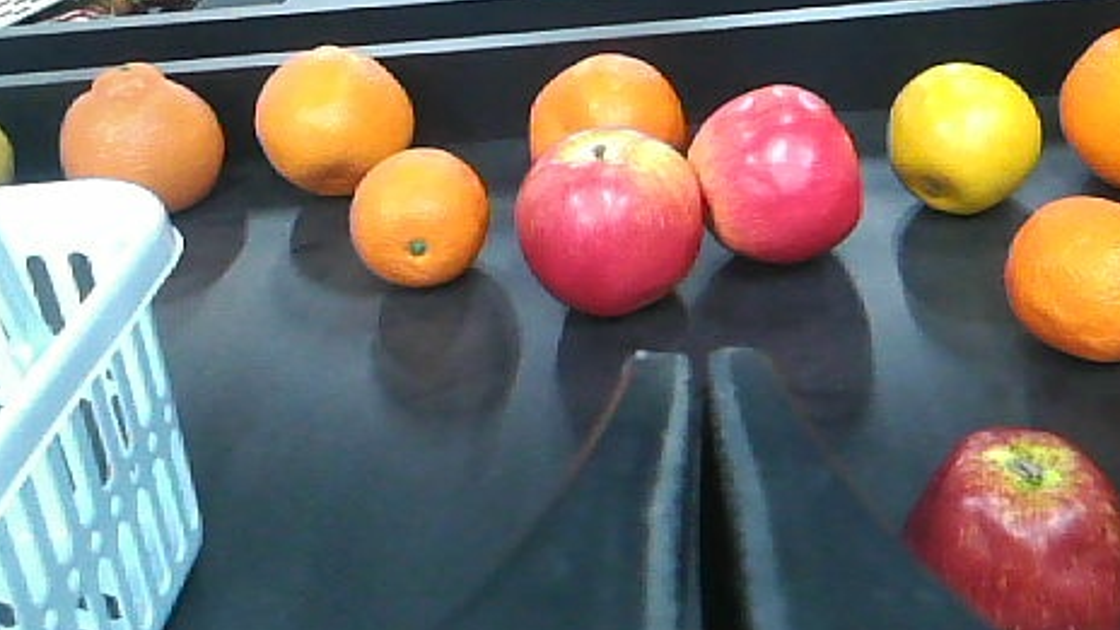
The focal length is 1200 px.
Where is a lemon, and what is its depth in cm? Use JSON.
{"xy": [966, 131], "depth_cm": 63.1}
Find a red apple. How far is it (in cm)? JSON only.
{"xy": [1019, 525], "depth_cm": 36.2}
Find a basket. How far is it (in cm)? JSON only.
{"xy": [59, 500], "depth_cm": 36.0}
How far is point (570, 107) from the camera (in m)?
0.683
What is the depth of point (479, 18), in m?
0.886
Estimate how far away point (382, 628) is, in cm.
44.3
